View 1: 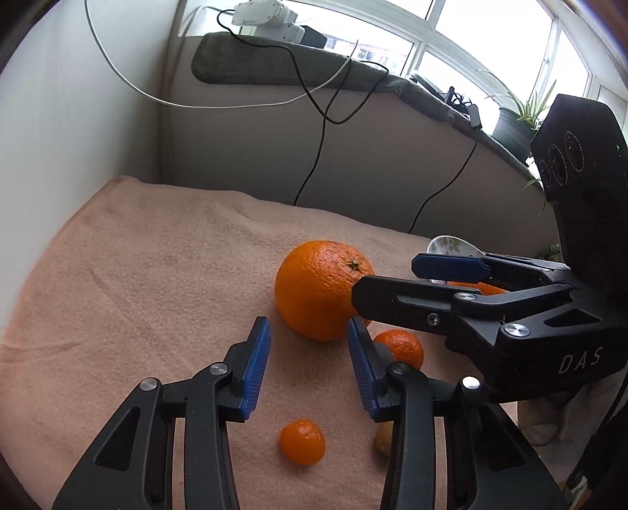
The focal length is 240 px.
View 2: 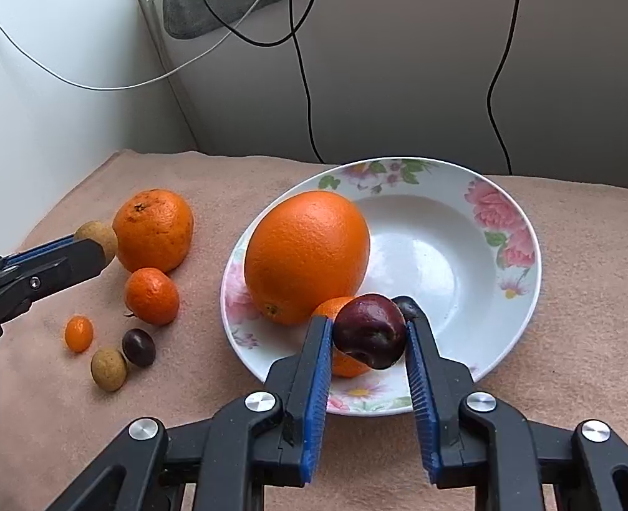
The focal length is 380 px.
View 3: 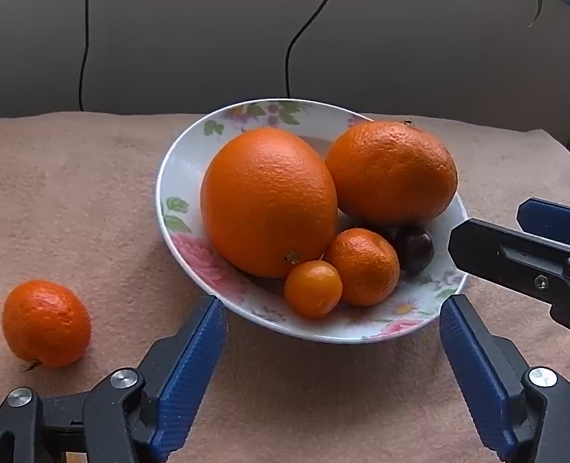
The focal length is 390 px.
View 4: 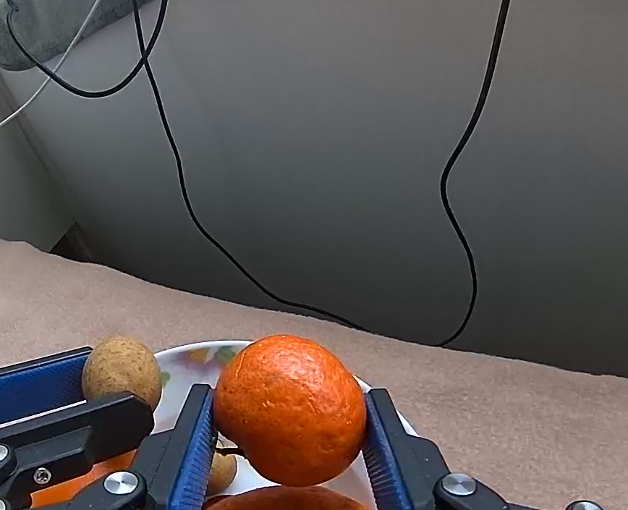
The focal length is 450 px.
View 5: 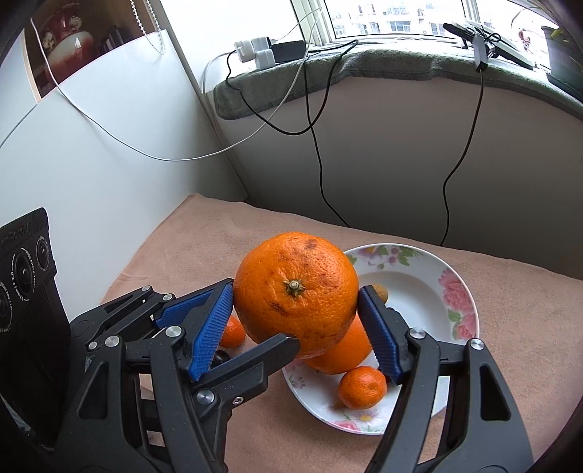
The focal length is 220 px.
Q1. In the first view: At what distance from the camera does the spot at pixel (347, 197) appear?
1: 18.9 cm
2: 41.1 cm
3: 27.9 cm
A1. 2: 41.1 cm

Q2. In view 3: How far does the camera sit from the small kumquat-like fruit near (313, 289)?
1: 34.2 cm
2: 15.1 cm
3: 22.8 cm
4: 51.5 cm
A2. 2: 15.1 cm

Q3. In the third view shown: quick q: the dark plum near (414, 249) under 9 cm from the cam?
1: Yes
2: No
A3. 2: No

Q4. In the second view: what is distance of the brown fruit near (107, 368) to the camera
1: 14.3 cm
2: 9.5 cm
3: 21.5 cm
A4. 3: 21.5 cm

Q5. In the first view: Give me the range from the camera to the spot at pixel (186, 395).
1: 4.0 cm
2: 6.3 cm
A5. 2: 6.3 cm

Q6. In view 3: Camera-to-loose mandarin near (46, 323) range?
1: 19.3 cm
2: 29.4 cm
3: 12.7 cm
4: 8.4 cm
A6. 3: 12.7 cm

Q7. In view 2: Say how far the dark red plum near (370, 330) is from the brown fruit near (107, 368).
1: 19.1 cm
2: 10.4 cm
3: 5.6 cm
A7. 1: 19.1 cm

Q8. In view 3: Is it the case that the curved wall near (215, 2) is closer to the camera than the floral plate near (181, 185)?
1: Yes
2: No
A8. 2: No

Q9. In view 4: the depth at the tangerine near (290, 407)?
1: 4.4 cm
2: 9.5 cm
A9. 2: 9.5 cm

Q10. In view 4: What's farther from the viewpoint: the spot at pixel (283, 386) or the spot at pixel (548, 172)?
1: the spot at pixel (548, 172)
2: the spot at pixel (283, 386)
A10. 1: the spot at pixel (548, 172)

